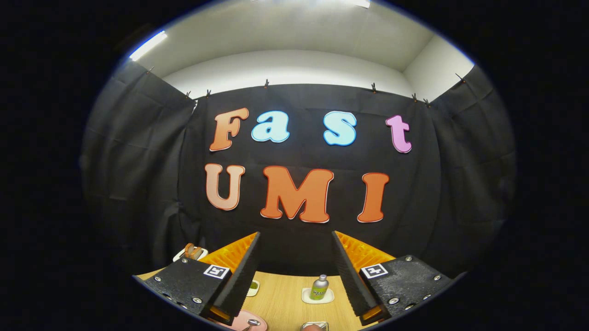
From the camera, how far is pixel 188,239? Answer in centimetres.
Around 78.4 centimetres.
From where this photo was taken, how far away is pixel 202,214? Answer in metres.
Around 0.837 metres.
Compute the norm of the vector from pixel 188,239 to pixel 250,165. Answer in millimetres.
Around 830 millimetres.
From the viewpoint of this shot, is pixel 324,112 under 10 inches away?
No.
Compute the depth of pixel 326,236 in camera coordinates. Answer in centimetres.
Around 69.0 centimetres.
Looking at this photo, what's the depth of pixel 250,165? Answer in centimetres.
Around 78.2 centimetres.
